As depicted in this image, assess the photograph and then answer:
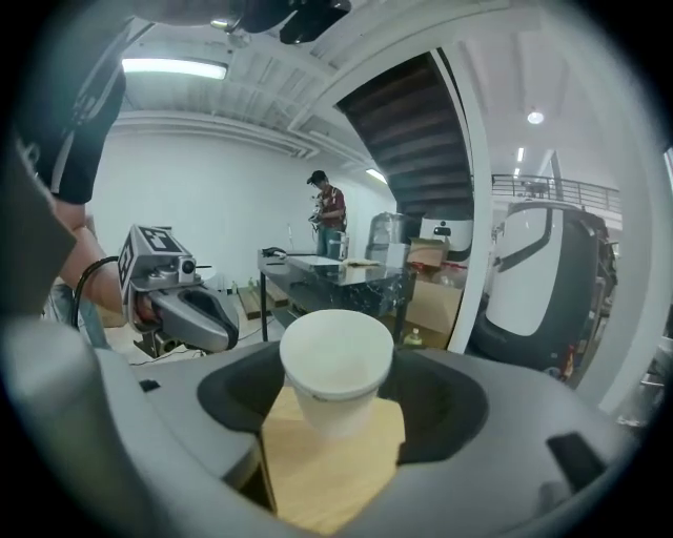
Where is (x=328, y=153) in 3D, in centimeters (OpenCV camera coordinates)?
(-16.1, -236.0, 291.1)

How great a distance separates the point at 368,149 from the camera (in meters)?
1.969

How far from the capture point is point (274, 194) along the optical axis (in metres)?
2.543

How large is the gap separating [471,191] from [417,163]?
2.706ft

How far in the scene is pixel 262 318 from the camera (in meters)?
1.215

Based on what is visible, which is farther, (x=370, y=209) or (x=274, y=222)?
(x=370, y=209)

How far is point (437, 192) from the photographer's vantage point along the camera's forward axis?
6.569 feet

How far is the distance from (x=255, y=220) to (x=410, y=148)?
2.535 m

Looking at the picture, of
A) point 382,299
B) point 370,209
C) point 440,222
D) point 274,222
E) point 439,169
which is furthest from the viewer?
point 370,209

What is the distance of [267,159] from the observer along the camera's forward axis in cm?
230.9

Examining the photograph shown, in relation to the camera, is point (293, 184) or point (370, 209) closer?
point (293, 184)

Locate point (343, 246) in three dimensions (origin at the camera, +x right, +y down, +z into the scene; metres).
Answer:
(0.046, -0.137, 1.045)

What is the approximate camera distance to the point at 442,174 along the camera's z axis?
1743mm

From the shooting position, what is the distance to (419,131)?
55.49 inches

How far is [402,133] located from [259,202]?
2335mm

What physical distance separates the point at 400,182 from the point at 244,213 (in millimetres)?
2523

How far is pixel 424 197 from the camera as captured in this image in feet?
7.253
